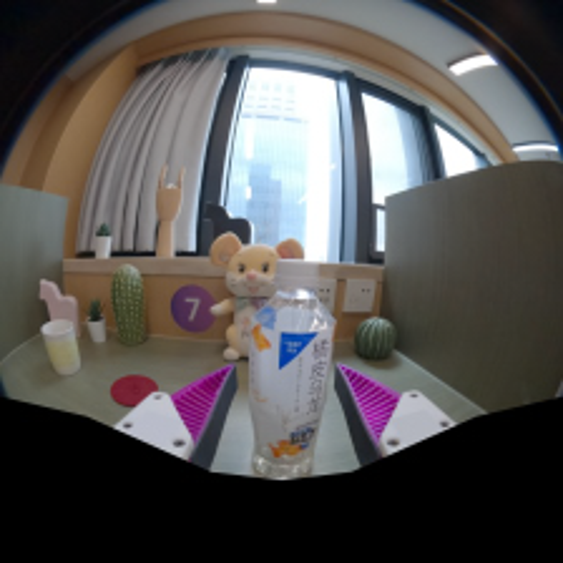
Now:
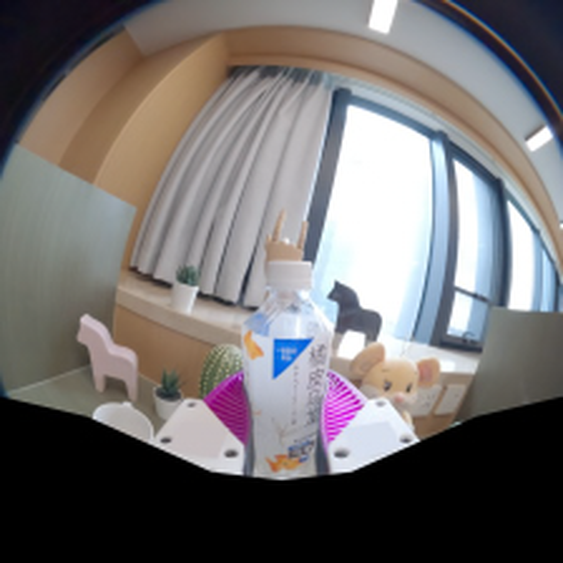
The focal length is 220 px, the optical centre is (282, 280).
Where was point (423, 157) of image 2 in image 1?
[329, 97]
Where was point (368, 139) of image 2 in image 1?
[266, 92]
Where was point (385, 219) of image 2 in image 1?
[288, 156]
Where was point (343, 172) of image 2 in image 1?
[241, 124]
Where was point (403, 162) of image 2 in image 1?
[304, 104]
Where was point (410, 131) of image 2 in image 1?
[314, 77]
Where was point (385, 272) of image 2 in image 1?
[295, 203]
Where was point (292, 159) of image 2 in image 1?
[186, 125]
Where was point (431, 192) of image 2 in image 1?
[338, 125]
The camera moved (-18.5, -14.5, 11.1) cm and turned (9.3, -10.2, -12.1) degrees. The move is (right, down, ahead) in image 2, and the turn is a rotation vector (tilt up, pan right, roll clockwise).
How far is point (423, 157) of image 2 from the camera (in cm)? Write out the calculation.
In image 1: (329, 97)
Lens distortion: too large to triangulate
Depth by eye: about 105.2 cm
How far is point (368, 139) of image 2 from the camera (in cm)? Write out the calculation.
In image 1: (266, 92)
Lens distortion: too large to triangulate
Depth by eye: about 102.3 cm
